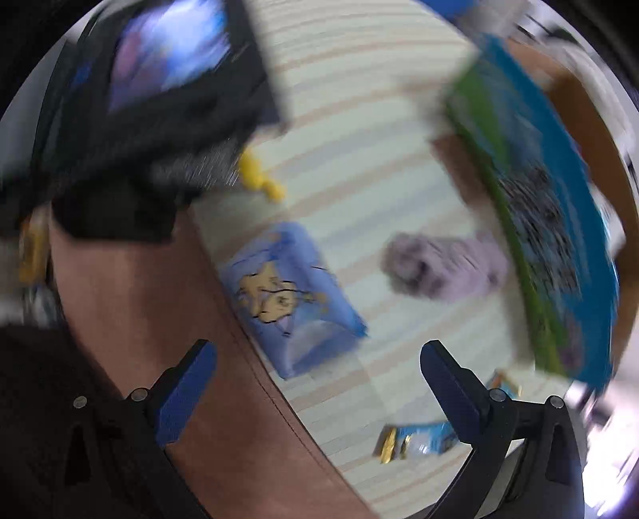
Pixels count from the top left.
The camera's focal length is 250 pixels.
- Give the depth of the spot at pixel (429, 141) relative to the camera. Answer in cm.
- It's roughly 18 cm from the lens.
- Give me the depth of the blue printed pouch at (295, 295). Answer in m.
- Maybe 0.17 m.
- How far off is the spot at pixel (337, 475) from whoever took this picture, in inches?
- I'd say 7 in.
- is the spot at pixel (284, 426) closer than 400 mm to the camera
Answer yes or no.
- yes
